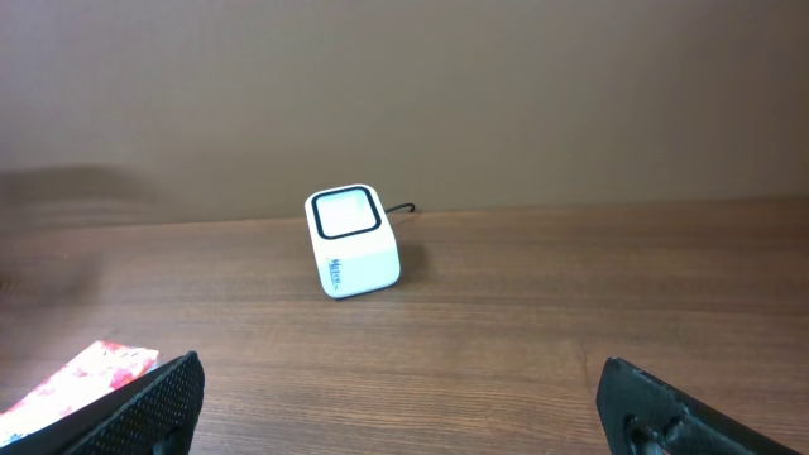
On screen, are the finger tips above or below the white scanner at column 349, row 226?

below

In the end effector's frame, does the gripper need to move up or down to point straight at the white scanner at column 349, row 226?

down

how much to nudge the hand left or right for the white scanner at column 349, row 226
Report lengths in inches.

left: 2.3 in

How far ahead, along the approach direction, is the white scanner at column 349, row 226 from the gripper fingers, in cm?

around 34.7 cm

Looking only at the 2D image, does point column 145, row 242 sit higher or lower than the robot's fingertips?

higher

